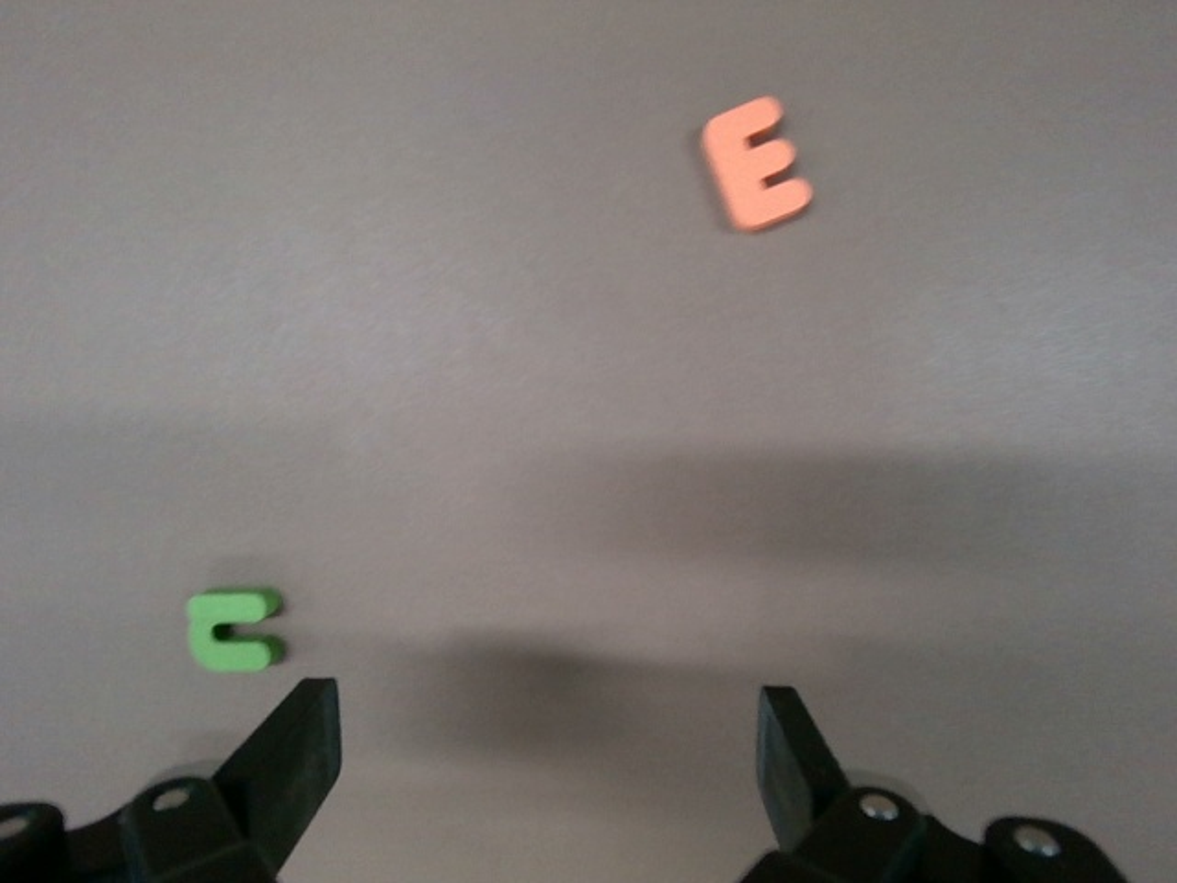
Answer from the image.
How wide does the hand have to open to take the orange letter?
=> approximately 2.3 cm
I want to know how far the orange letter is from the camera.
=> approximately 19.2 cm
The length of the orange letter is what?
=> approximately 3.3 cm
